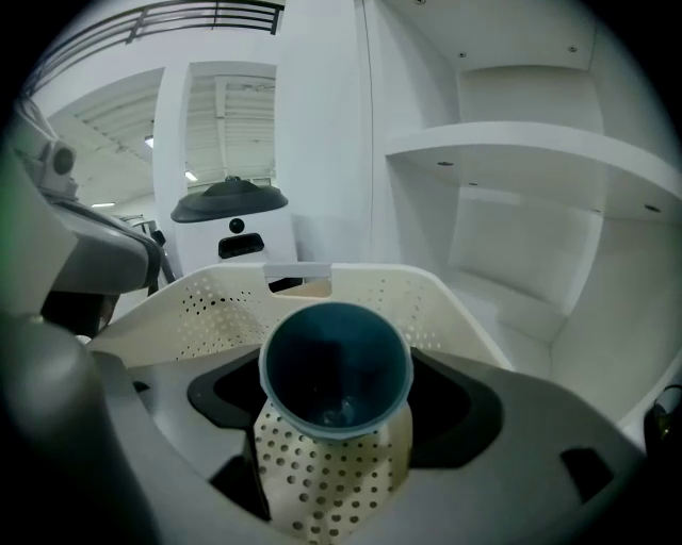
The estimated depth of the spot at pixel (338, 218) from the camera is 63.2 cm.
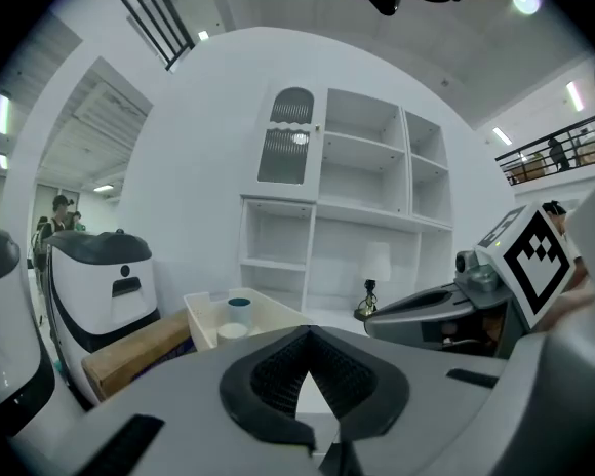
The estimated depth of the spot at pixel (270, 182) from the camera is 58.1 cm.
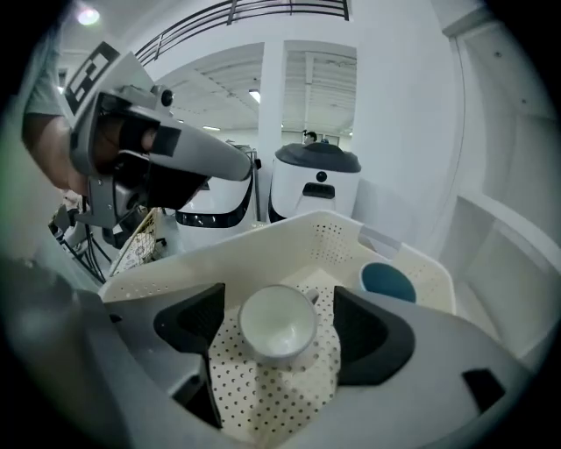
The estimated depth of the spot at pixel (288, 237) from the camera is 21.7 cm.
